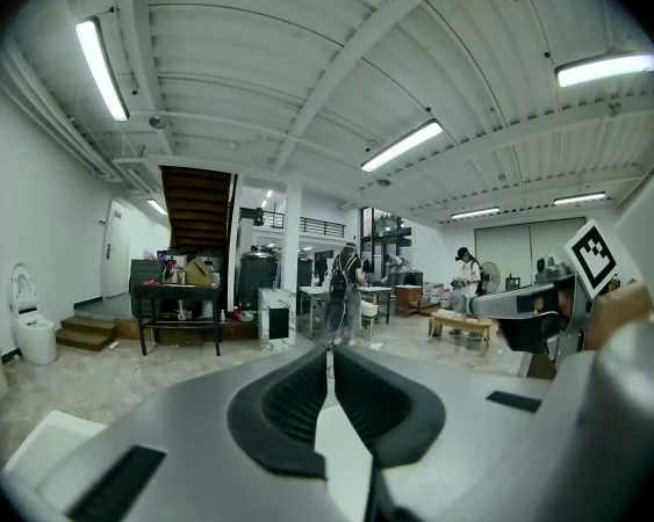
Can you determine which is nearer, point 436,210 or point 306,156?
point 306,156

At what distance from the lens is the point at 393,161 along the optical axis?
2.451 m

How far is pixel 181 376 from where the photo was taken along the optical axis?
3.965 ft

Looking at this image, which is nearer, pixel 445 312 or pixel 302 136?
pixel 302 136

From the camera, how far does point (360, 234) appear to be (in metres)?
5.887

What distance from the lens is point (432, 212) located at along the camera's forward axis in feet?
14.369

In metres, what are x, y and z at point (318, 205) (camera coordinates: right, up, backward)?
(-0.277, 1.896, -5.841)

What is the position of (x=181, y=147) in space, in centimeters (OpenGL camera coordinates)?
(-218.3, 172.3, -190.7)

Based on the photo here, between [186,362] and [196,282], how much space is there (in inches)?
40.54

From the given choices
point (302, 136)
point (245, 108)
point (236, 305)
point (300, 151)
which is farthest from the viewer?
point (236, 305)

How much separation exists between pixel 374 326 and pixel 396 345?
905 millimetres

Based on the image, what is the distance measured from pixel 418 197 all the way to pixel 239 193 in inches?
146.99

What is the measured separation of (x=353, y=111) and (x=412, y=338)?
334.3 centimetres

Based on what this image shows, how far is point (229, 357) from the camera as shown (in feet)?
5.775

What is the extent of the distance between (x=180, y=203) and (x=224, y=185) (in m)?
0.991

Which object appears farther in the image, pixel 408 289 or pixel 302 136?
pixel 408 289

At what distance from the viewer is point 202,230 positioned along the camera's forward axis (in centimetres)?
338.6

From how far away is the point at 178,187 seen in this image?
2.507m

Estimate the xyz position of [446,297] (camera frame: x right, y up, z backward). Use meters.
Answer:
(3.601, -1.095, -4.629)

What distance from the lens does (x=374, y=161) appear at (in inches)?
79.95

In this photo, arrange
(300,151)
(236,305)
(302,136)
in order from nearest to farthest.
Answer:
1. (302,136)
2. (300,151)
3. (236,305)

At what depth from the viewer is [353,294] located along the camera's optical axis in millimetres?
2309

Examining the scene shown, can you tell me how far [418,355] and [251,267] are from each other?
2.773 metres
